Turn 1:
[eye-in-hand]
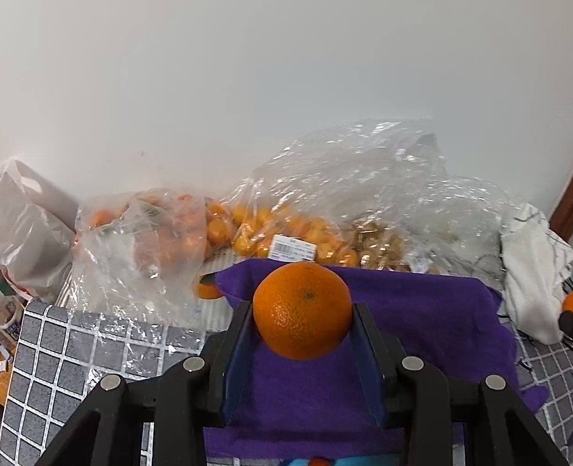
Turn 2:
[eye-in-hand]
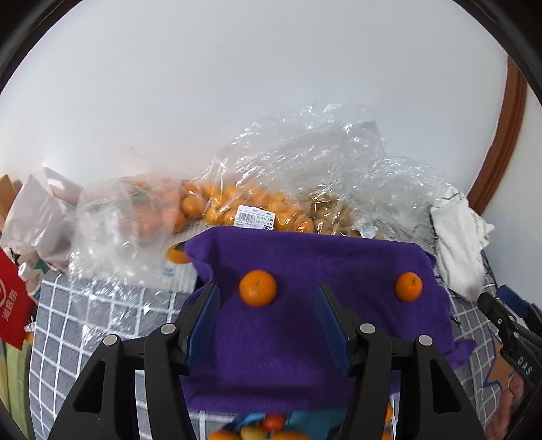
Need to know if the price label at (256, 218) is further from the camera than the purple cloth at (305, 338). Yes
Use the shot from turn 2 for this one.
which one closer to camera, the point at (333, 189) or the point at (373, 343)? point at (373, 343)
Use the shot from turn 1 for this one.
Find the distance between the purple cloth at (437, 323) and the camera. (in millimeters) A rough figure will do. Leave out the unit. 319
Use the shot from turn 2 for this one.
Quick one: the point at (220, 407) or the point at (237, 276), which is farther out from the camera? point at (237, 276)
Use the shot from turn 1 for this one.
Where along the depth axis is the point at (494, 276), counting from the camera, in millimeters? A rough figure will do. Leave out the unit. 379
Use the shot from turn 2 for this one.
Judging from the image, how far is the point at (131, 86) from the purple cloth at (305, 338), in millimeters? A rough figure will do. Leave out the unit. 451
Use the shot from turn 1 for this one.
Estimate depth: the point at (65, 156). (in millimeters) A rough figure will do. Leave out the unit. 382
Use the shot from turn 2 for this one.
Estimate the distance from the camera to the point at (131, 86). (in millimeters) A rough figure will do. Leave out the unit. 223
